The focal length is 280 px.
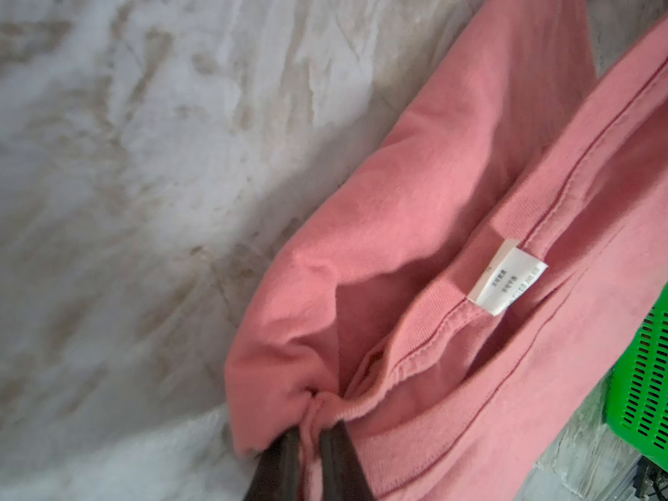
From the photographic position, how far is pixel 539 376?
161 millimetres

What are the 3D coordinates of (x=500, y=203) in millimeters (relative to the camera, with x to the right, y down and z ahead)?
(67, -18, 120)

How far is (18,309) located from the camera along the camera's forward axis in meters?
0.066

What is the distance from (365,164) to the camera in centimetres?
10.8

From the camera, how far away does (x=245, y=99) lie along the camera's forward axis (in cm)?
8.7

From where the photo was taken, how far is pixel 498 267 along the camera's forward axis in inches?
4.50

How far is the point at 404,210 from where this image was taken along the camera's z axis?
105mm

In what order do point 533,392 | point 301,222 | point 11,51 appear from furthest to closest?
point 533,392 > point 301,222 > point 11,51

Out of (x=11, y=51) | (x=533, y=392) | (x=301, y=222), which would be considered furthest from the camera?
(x=533, y=392)

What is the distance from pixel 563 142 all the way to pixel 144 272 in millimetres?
164

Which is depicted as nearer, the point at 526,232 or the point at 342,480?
the point at 342,480

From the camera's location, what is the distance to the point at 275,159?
94 mm

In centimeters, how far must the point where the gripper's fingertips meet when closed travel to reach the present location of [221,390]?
3.5

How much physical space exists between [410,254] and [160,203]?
8.7 cm

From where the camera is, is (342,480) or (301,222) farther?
(301,222)

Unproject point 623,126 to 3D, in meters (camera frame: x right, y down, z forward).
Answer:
(0.121, -0.049, 0.127)

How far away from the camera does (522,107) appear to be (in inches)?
5.01

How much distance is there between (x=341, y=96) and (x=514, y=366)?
0.138 meters

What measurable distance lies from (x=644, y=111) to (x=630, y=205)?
0.037m

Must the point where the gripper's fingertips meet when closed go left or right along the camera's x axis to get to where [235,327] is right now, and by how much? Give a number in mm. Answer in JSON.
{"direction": "left", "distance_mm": 28}

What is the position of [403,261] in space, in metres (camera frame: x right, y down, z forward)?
(0.026, 0.004, 0.111)

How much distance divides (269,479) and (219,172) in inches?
3.07

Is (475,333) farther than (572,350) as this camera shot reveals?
No

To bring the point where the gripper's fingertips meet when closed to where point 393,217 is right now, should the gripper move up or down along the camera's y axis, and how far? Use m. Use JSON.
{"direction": "up", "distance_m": 0.064}

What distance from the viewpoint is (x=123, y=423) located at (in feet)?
0.268

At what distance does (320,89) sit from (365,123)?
2.1 centimetres

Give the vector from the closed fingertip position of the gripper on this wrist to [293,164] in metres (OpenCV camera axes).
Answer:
(-0.008, -0.081, 0.004)
